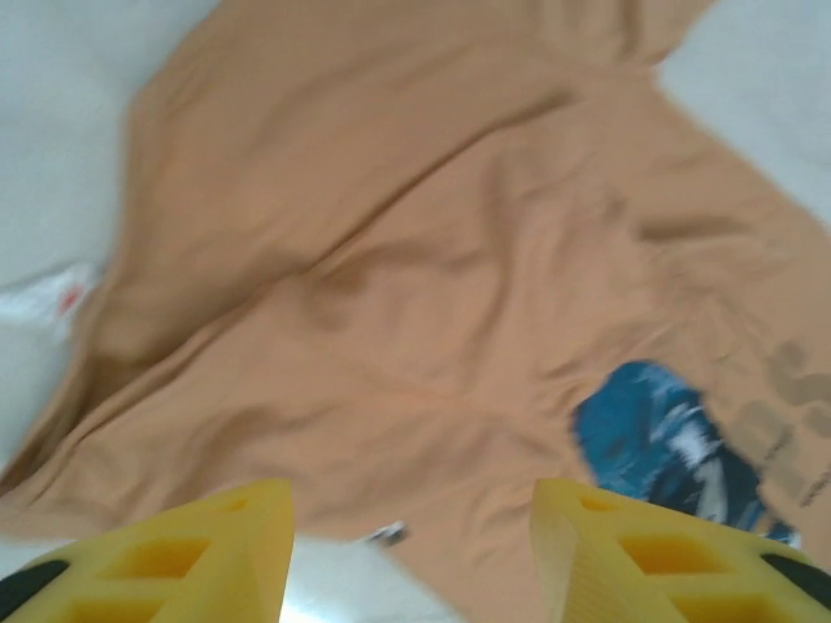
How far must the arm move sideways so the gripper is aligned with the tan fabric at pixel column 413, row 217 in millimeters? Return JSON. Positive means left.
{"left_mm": -2}

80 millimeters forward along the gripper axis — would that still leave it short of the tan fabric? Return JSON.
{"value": true}

